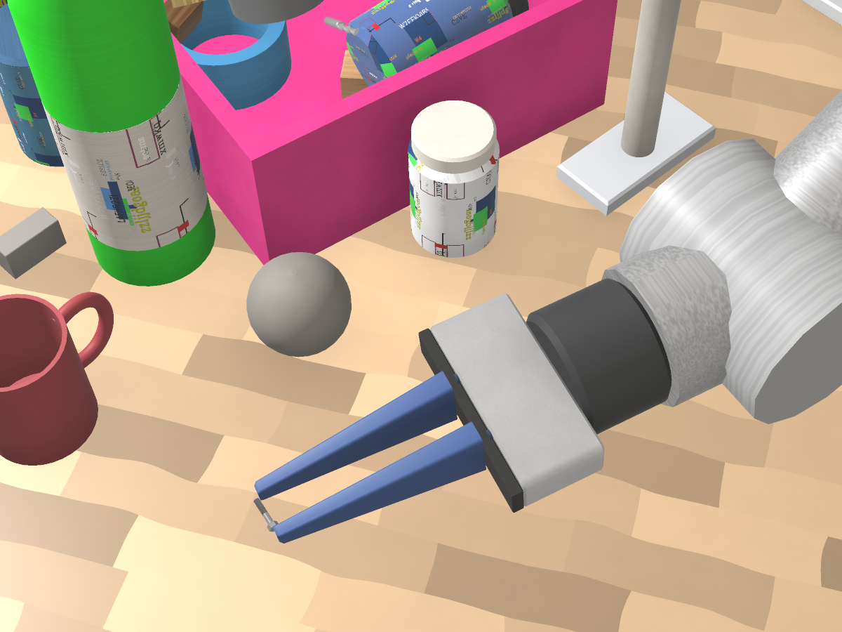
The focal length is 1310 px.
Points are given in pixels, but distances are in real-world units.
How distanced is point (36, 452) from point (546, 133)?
1.464 ft

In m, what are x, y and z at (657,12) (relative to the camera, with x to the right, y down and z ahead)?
(0.156, -0.199, 0.864)

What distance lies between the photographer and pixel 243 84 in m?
1.01

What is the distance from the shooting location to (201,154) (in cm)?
94.3

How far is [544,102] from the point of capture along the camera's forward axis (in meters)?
0.98

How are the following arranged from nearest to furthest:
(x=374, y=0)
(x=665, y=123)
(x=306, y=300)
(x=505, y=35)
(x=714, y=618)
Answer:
(x=714, y=618) < (x=306, y=300) < (x=505, y=35) < (x=665, y=123) < (x=374, y=0)

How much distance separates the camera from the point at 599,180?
0.96 m

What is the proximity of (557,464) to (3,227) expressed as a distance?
53.8 cm

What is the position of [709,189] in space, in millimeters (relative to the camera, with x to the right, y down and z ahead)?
(138, -60, 631)

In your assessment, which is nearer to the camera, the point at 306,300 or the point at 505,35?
the point at 306,300

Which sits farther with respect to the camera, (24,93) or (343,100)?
(24,93)

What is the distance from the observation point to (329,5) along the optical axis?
1099mm

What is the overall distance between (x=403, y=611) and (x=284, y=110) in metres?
0.43

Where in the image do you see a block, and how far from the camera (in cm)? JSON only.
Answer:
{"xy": [30, 242], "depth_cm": 92.7}

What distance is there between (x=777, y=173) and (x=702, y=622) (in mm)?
286

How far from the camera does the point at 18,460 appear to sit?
0.84m

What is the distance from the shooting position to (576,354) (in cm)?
60.5

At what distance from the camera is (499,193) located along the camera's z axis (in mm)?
976
